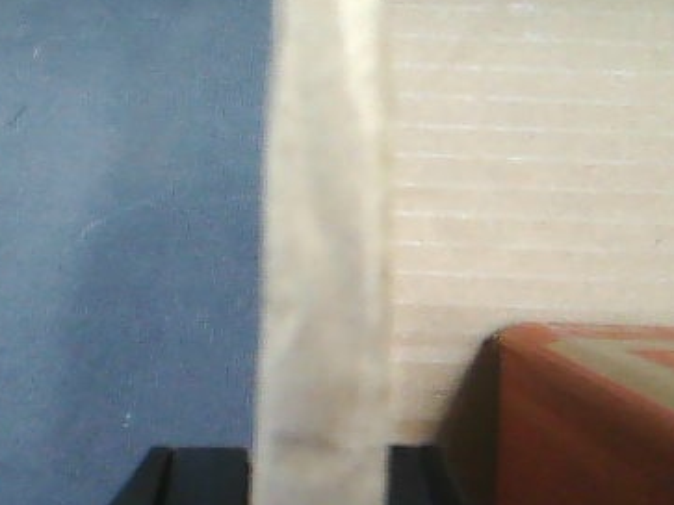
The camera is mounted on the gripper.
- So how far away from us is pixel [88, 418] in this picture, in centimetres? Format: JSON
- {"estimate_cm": 52.6}
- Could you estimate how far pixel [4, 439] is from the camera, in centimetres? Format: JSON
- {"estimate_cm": 51.1}
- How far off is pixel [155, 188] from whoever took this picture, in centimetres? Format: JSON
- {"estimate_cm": 64.0}
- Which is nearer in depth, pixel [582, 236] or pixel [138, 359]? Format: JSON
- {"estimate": "pixel [582, 236]"}
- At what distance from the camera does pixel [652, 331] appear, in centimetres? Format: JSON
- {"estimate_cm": 24.5}
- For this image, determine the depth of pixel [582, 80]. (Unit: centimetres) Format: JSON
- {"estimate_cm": 25.2}
